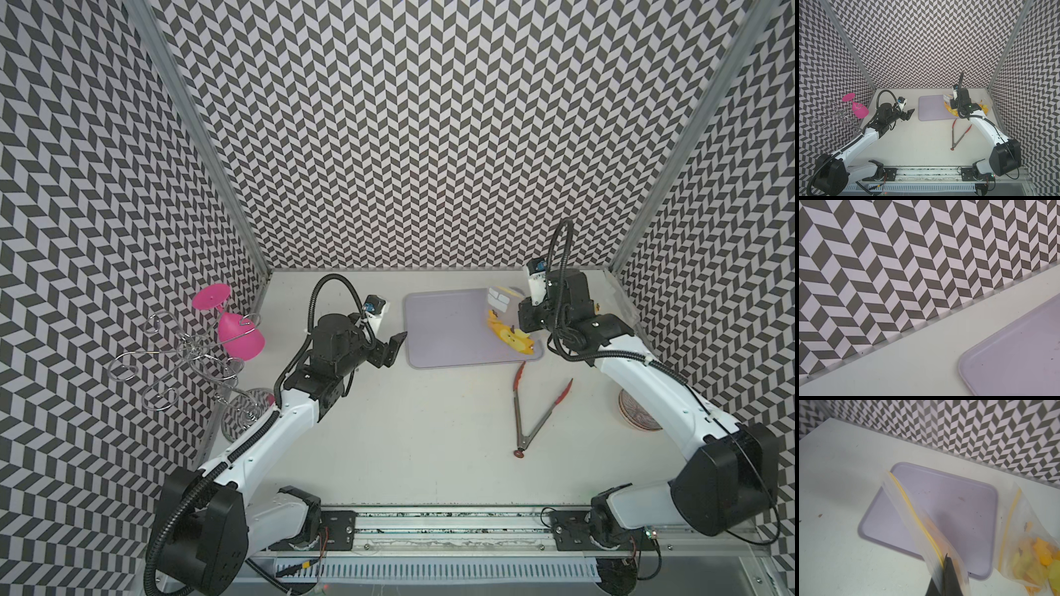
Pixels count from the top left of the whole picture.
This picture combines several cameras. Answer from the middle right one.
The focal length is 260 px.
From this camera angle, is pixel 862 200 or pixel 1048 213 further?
pixel 1048 213

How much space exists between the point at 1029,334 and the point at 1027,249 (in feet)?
0.733

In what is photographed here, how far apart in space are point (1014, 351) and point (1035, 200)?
307 mm

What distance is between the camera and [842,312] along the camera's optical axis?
0.508m

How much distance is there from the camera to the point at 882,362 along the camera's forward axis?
1.532ft

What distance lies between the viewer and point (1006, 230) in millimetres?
529

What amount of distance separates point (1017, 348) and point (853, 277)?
287mm

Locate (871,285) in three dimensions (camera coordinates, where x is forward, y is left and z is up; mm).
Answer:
(500, 87, 17)

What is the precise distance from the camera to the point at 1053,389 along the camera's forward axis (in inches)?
12.73

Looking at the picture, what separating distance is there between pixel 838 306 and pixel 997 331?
0.866 feet

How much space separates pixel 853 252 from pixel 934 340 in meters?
0.177

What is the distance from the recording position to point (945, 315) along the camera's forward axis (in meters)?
0.549

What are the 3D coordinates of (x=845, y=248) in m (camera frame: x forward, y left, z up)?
(0.462, 0.114, 0.066)

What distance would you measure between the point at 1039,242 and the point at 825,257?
404 millimetres

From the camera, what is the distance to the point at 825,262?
46.4 centimetres

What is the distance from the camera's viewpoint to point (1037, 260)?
57.7 centimetres

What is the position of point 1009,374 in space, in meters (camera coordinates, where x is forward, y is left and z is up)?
(0.368, -0.118, -0.107)

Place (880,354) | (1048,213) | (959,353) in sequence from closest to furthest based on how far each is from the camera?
(959,353), (880,354), (1048,213)

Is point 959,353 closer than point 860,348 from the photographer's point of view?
Yes

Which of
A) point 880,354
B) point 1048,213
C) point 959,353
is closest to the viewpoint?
point 959,353

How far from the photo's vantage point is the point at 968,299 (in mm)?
562

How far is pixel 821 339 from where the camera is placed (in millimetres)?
516
